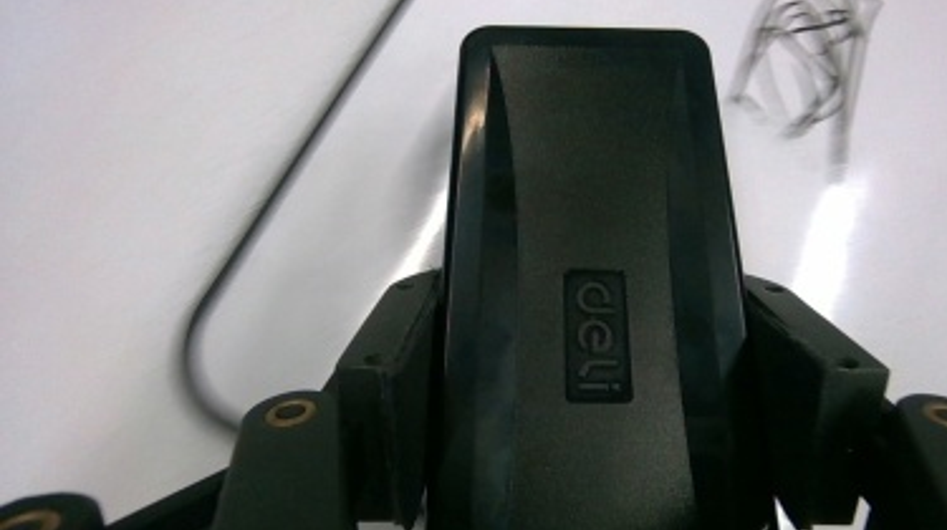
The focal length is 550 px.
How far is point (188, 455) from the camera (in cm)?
10.9
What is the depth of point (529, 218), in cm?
8.5
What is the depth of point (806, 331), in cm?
7.1
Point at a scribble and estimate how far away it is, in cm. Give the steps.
Location: (804, 46)
Endpoints: (747, 49), (860, 74)
Size in the image = √((860 - 747)² + (74 - 49)²) = 116 px
True size ≈ 3.0 cm
Distance from the camera = focal length × true size / size in the image = 550 × 3.0 / 116 = 14.2 cm
